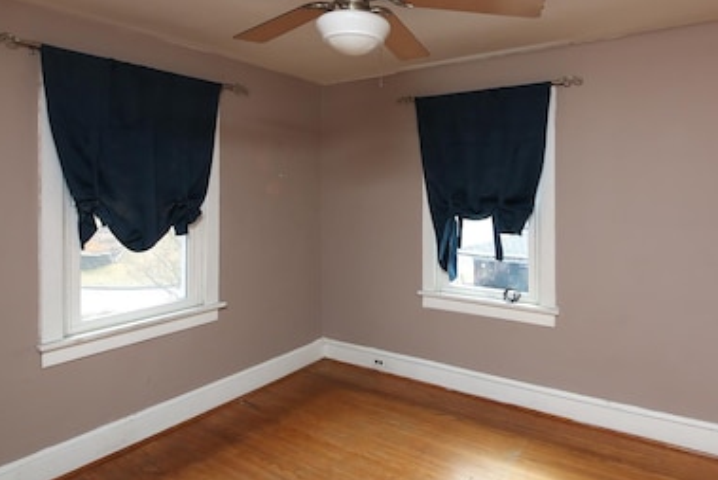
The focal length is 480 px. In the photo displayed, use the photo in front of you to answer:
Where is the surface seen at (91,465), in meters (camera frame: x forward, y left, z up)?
(2.82, 1.35, -1.14)

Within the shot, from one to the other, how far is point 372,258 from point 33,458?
2.23m

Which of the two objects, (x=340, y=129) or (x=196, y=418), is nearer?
(x=196, y=418)

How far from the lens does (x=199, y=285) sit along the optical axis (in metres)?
3.33

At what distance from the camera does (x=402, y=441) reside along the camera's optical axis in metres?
2.86

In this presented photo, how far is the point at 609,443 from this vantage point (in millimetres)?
2701

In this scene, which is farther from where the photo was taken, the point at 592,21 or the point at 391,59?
the point at 391,59

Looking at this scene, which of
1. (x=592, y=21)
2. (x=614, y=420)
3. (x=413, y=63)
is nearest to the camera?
(x=592, y=21)

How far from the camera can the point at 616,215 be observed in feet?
8.79

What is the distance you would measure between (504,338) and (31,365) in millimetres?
2626

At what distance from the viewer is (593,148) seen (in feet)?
8.90

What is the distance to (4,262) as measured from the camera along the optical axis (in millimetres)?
2481

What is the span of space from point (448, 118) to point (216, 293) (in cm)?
195

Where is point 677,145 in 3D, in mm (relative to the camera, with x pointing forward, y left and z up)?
(2430, -1780, 527)

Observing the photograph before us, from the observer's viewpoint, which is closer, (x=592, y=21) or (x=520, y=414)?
(x=592, y=21)

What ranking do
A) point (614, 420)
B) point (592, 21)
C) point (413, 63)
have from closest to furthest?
point (592, 21)
point (614, 420)
point (413, 63)

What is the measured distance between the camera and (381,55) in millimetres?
3198

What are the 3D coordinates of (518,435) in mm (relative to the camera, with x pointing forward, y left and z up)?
(2843, -952, -1123)

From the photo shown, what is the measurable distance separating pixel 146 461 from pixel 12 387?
749mm

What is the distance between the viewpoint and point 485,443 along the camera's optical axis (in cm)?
279

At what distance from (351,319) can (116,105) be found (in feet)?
7.42

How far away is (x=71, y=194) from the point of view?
2648 millimetres

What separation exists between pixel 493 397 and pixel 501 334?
427 mm
